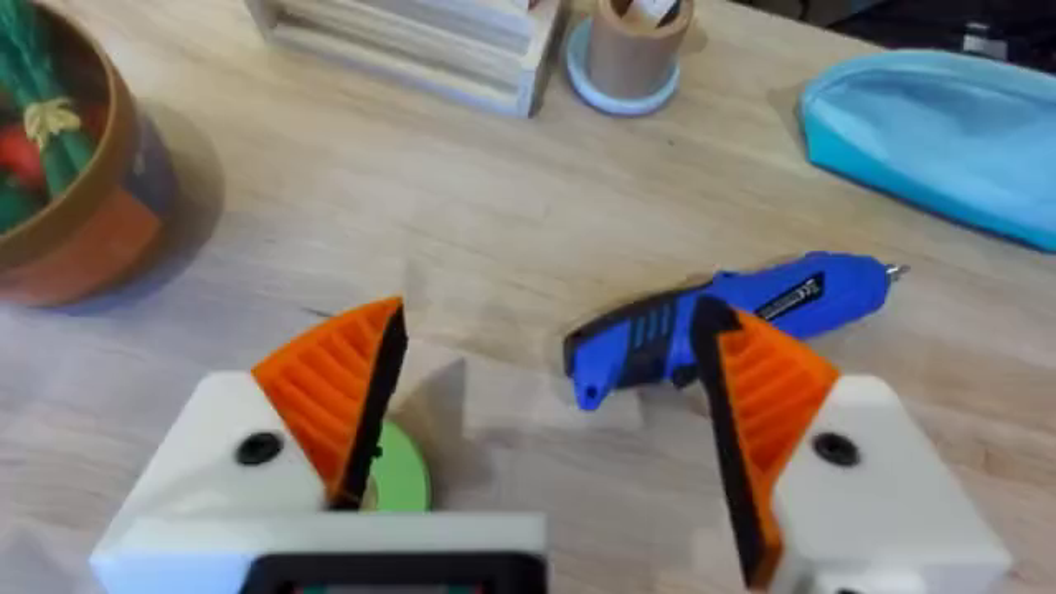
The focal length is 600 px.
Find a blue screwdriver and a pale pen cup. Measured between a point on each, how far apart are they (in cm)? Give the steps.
Blue screwdriver: at (842, 291), depth ~ 33.8 cm
Pale pen cup: at (627, 58), depth ~ 36.8 cm
Offset in the image plane ~ 18.3 cm
Depth offset = 36.8 - 33.8 = 3.0 cm
Distance = sqrt(offset in the image plane**2 + depth offset**2) = sqrt(18.3**2 + 3.0**2) = 18.5 cm
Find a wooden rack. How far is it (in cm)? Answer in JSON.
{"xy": [414, 42], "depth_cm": 38.3}
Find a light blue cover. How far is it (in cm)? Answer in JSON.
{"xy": [941, 122], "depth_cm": 37.2}
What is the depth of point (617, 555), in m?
0.33
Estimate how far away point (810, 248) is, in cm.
39.8
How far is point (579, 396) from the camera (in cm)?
31.8
